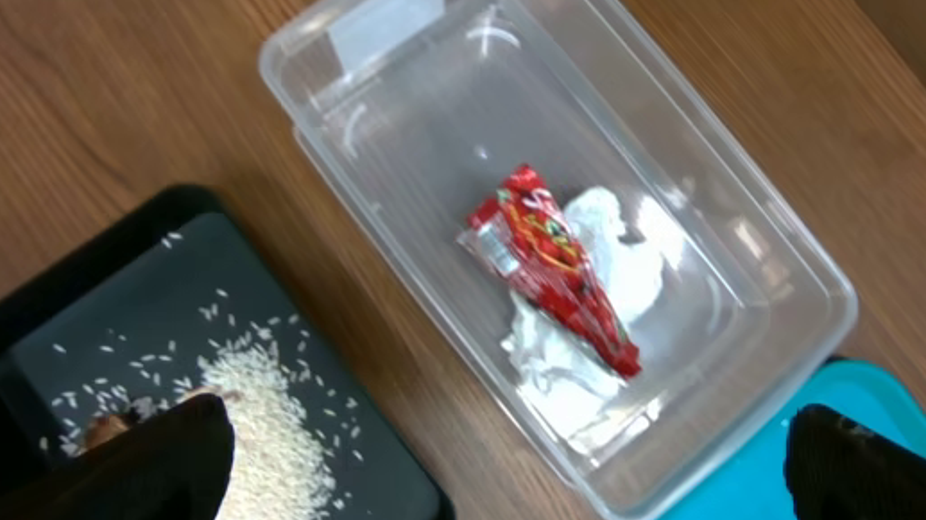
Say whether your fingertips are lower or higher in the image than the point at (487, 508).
higher
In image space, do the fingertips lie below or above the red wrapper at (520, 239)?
below
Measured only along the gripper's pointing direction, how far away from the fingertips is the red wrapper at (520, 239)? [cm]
approximately 23.2 centimeters
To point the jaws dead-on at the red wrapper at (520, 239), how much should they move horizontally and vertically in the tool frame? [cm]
right by 0.5 centimeters / down by 8.8 centimeters
